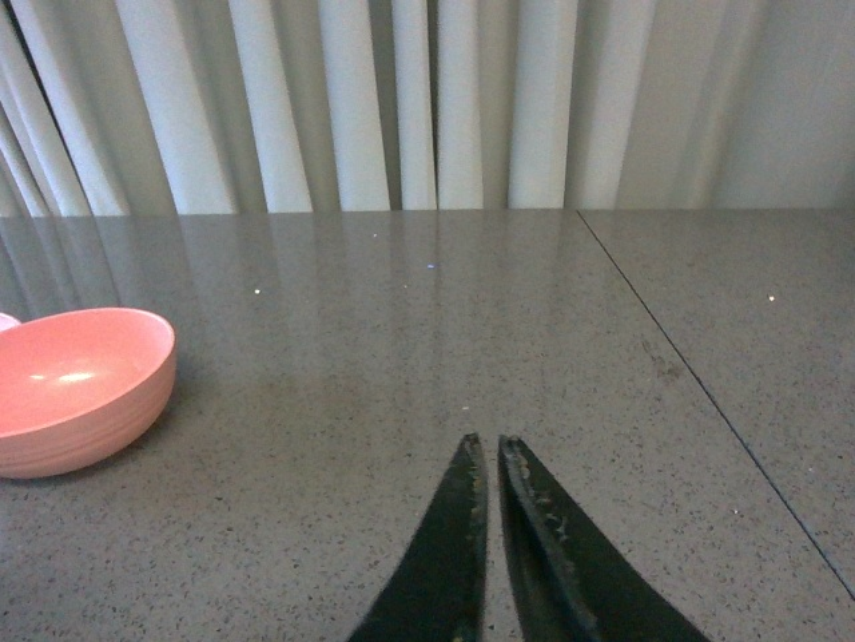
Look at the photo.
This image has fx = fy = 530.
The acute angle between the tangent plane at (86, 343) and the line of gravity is 22°.
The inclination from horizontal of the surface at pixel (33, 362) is 72°.
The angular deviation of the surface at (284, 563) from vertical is 90°.
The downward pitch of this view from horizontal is 30°.
